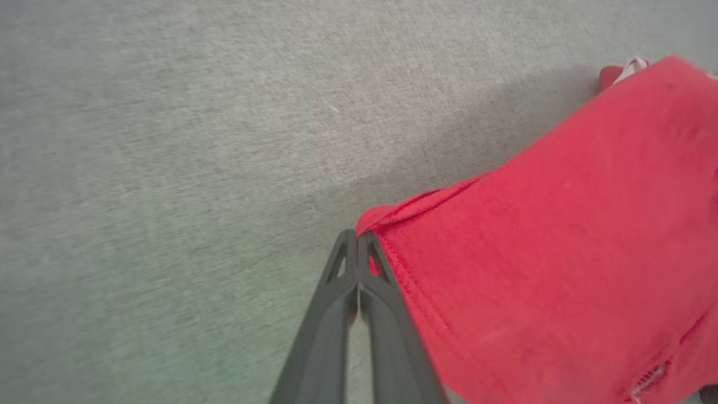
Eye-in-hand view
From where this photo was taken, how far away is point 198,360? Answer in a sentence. The estimated depth of point 198,360 from the camera is 0.117 m.
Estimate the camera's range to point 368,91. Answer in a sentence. The camera is separated from point 368,91 by 0.150 m.
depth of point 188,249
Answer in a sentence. The camera is separated from point 188,249 by 0.120 m.
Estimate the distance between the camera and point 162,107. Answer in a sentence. The camera is separated from point 162,107 by 0.124 m.
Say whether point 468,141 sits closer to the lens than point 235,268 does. No.
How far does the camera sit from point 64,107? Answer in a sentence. The picture puts point 64,107 at a depth of 0.114 m.
